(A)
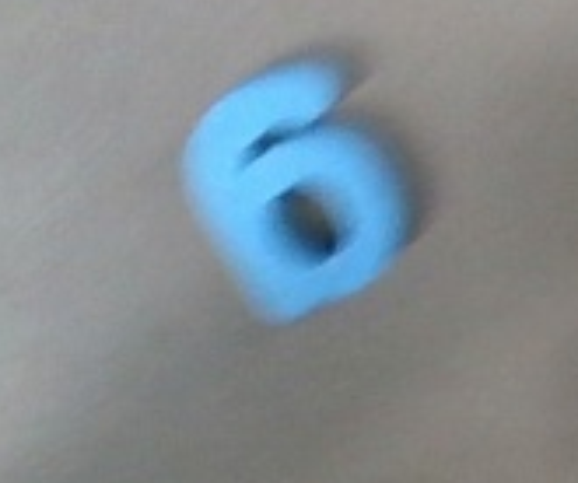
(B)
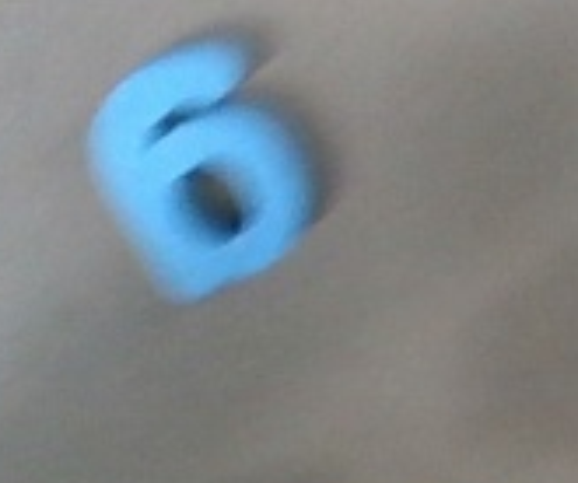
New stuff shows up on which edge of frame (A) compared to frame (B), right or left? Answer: left
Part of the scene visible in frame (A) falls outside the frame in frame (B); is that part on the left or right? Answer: left
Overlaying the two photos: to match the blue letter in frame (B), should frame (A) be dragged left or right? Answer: left
